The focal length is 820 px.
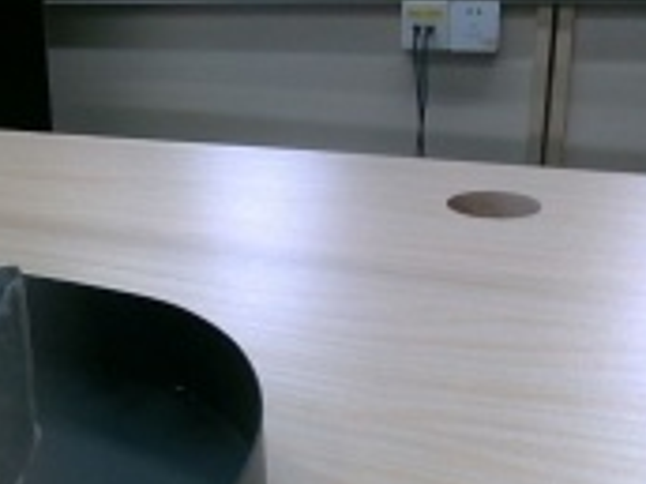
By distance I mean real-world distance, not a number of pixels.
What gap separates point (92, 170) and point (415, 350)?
0.314 meters

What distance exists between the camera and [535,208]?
1.434 feet

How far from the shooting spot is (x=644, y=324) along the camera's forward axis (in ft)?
1.017

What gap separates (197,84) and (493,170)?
124.8 centimetres

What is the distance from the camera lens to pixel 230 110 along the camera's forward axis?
1656mm

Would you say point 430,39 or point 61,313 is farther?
point 430,39

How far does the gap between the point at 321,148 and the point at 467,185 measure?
1.142 m

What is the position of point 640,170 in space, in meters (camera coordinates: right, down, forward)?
(0.536, -0.121, 1.414)

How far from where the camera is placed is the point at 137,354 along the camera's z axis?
26.0cm

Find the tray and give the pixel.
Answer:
[227,459]

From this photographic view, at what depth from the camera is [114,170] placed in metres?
0.529

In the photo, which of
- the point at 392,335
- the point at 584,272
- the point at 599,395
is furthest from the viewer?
the point at 584,272

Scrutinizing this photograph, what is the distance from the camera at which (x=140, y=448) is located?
227 millimetres

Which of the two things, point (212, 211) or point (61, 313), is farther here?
point (212, 211)

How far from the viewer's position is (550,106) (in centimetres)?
142.9

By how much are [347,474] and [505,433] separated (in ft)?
0.169

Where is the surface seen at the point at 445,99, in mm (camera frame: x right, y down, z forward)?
(217, -257, 1489)

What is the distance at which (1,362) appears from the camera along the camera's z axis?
89 millimetres
